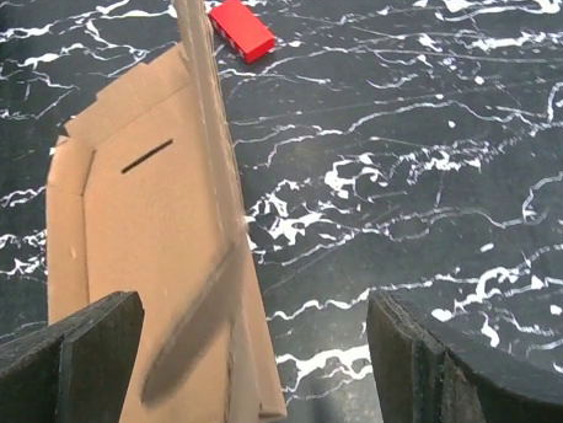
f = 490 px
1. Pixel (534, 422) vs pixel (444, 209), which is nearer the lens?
Pixel (534, 422)
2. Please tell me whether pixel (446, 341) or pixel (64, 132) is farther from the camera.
Pixel (64, 132)
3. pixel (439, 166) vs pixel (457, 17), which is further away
Pixel (457, 17)
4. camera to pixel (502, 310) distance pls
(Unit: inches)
12.6 in
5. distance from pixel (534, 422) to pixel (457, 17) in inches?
16.8 in
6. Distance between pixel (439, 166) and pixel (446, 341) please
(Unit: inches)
11.4 in
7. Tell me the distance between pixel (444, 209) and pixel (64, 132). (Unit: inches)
12.0 in
